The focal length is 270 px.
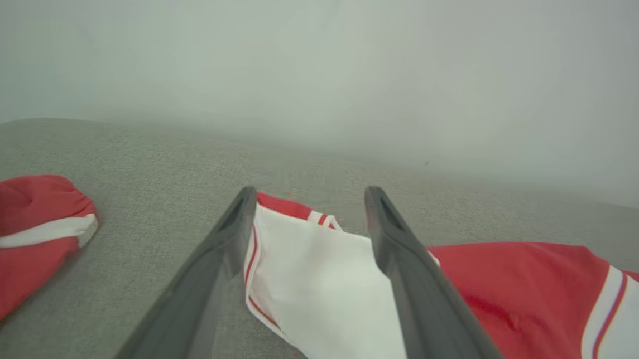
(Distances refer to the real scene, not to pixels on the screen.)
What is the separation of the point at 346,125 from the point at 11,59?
48.5 centimetres

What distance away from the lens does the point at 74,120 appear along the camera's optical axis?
28.5 centimetres

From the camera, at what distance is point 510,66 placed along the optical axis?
0.361 m

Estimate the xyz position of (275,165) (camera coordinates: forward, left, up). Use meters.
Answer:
(0.270, 0.043, 0.013)

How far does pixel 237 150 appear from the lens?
0.278 m

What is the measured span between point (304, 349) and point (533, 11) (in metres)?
0.419

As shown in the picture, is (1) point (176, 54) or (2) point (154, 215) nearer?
(2) point (154, 215)

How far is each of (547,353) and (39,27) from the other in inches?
23.06

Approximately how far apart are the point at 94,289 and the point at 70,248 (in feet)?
0.095

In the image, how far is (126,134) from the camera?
0.268m

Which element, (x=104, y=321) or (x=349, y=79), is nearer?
(x=104, y=321)

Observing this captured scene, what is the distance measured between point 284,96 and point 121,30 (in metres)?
0.218

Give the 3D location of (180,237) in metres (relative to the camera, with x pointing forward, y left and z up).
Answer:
(0.195, 0.100, -0.042)

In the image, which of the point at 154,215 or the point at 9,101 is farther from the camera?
the point at 9,101

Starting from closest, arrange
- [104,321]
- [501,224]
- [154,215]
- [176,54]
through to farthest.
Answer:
[104,321]
[154,215]
[501,224]
[176,54]

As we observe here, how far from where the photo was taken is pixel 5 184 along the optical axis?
0.149 meters

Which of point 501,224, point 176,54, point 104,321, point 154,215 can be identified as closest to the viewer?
point 104,321

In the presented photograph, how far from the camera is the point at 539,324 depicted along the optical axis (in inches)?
6.83

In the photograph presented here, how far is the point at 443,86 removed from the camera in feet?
1.251

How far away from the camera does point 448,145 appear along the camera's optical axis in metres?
0.464

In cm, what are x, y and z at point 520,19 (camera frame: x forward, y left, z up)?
(31.8, -23.9, 19.0)

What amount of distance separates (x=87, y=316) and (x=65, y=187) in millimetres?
84

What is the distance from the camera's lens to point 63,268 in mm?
165
